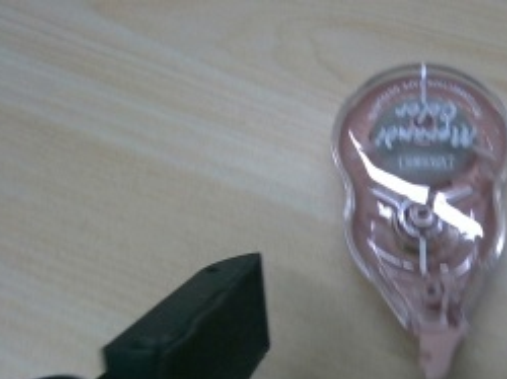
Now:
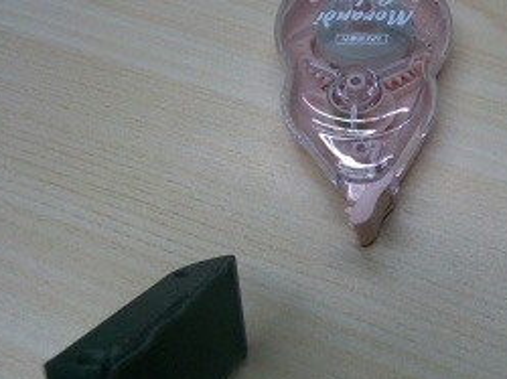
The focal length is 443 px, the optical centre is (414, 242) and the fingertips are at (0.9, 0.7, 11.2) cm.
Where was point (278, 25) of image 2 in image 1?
[335, 138]
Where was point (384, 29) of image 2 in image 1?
[447, 148]
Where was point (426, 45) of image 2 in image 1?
[490, 162]
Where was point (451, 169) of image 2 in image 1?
out of view
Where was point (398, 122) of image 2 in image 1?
[465, 251]
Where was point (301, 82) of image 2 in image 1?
[364, 207]
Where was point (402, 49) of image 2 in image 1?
[463, 163]
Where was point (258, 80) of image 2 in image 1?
[315, 188]
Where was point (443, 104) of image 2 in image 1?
[505, 222]
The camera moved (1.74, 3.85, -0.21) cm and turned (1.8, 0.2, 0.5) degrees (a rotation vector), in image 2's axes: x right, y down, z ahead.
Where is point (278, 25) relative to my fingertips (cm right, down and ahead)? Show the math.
Same point in image 1: (335, 138)
Lens distortion: small
Without the rotation = (335, 138) rotated by (-1.8, -0.2, -0.5) degrees = (333, 153)
Parallax in y = 153 - 25 = 128 px
Pixels from centre = 153 - 242 = -89 px
Depth = (focal length * move down - pixels from centre * move ahead) / parallax = (443 * 3.85 - (-89) * (-0.21)) / 128 = (1705.55 - 18.69) / 128 = 1686.86 / 128 = 13.2 cm
Right of the camera = (x - centre x) * depth / focal length = (278 - 414) * 13.2 / 443 = -4.1 cm
Down from the camera = (y - centre y) * depth / focal length = (25 - 242) * 13.2 / 443 = -6.5 cm
From the fingertips = (right, down, depth) - fingertips = (-4.1, -6.5, 13.2) - (0.9, 0.7, 11.2) = (-5.0, -7.2, 2.0) cm
Is that point where the fingertips would close? no
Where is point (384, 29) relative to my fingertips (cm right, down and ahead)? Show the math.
Same point in image 1: (447, 148)
Lens distortion: small
Without the rotation = (447, 148) rotated by (-1.8, -0.2, -0.5) degrees = (444, 162)
Parallax in y = 162 - 29 = 133 px
Pixels from centre = 162 - 242 = -80 px
Depth = (focal length * move down - pixels from centre * move ahead) / parallax = (443 * 3.85 - (-80) * (-0.21)) / 133 = (1705.55 - 16.8) / 133 = 1688.75 / 133 = 12.7 cm
Right of the camera = (x - centre x) * depth / focal length = (384 - 414) * 12.7 / 443 = -0.9 cm
Down from the camera = (y - centre y) * depth / focal length = (29 - 242) * 12.7 / 443 = -6.1 cm
From the fingertips = (right, down, depth) - fingertips = (-0.9, -6.1, 12.7) - (0.9, 0.7, 11.2) = (-1.8, -6.8, 1.5) cm
Is that point where the fingertips would close? no
